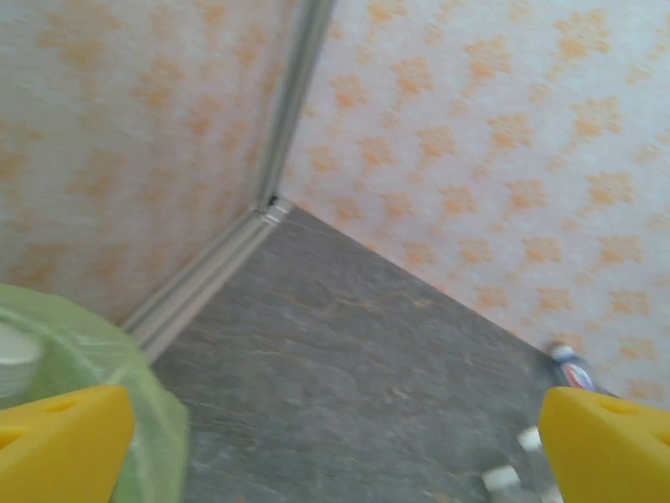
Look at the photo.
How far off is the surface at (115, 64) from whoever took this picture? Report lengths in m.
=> 0.307
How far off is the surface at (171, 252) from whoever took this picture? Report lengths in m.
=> 0.574
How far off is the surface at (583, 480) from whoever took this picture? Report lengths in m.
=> 0.079
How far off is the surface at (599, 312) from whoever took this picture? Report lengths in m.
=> 0.618
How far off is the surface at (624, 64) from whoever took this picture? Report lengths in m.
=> 0.433
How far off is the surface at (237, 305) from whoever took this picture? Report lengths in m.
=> 0.570
